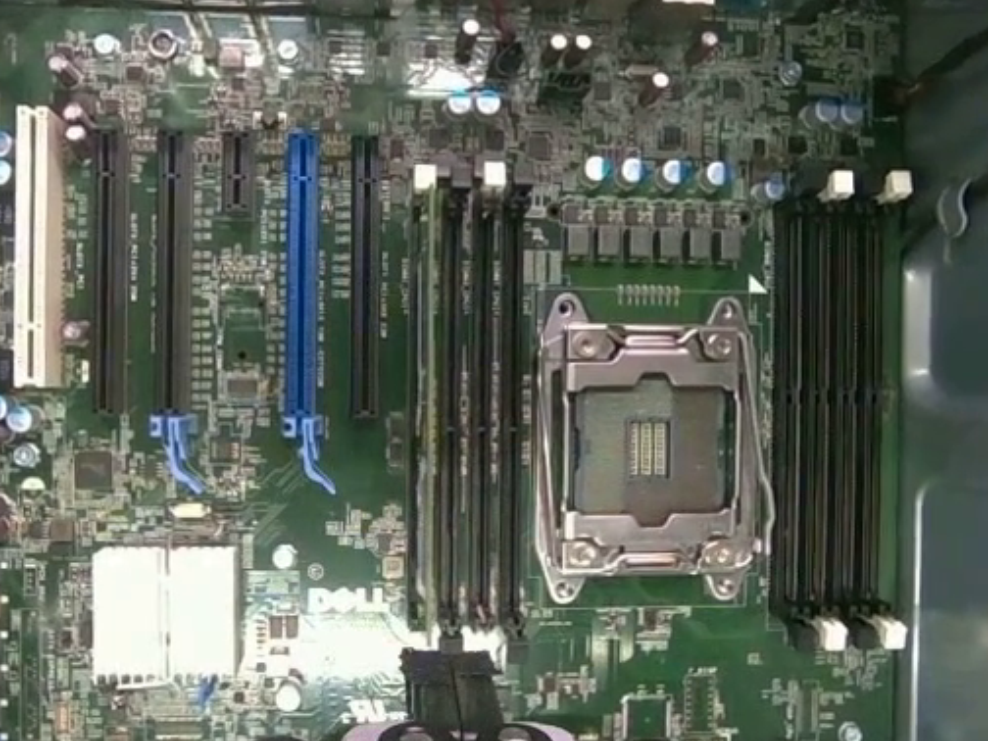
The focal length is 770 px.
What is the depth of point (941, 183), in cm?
25.4
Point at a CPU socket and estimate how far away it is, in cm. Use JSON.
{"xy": [651, 477], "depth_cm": 26.1}
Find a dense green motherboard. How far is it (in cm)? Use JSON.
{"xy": [651, 655], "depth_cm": 26.4}
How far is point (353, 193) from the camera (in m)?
0.252
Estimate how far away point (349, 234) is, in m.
0.256
